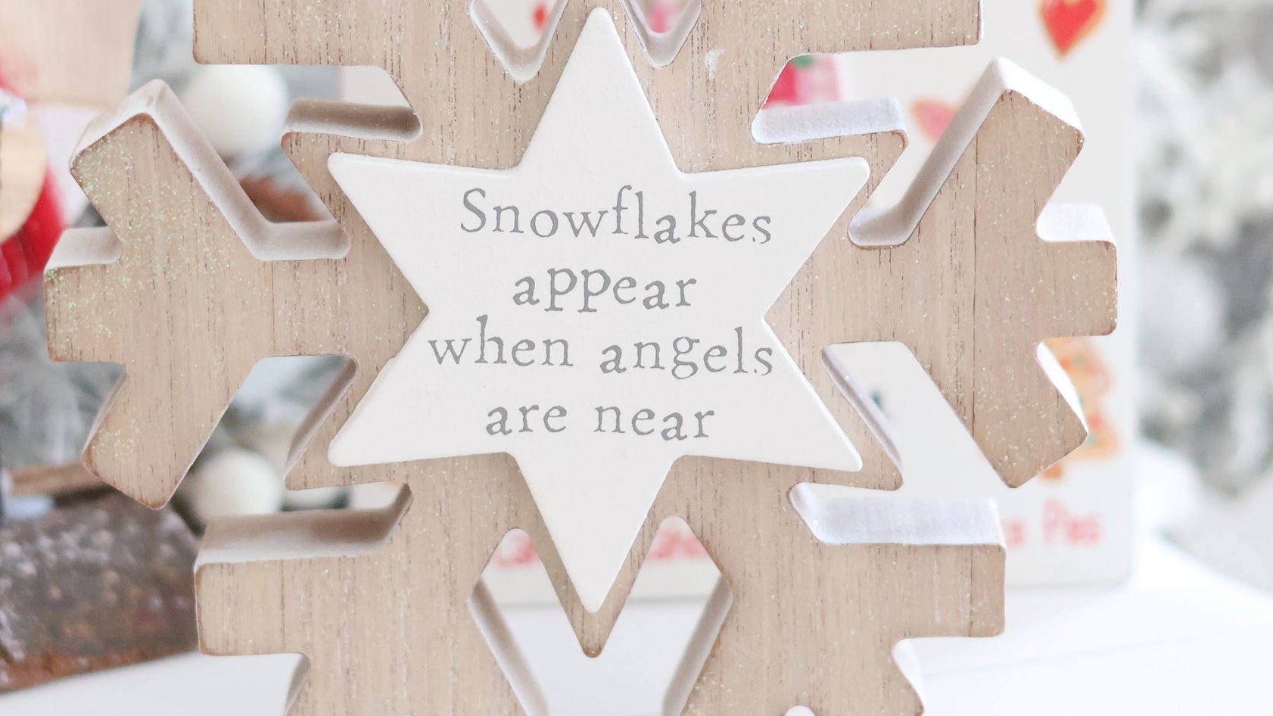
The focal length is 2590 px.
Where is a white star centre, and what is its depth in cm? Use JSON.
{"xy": [596, 309], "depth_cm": 37.5}
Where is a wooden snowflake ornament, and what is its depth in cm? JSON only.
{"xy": [593, 293], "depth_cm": 37.4}
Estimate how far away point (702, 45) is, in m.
0.372
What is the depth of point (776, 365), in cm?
37.5
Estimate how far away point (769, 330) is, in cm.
37.5
